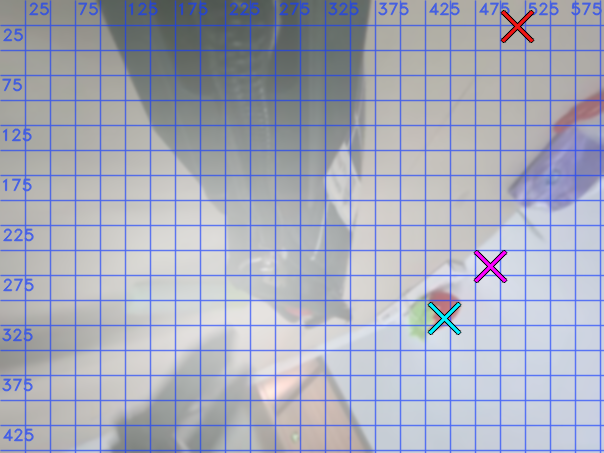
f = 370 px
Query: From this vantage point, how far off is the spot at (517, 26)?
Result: ~25.2 cm
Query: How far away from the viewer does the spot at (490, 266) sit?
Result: ~71.0 cm
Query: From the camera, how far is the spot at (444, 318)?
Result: ~70.5 cm
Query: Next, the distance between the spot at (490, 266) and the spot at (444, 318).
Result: ~13.4 cm
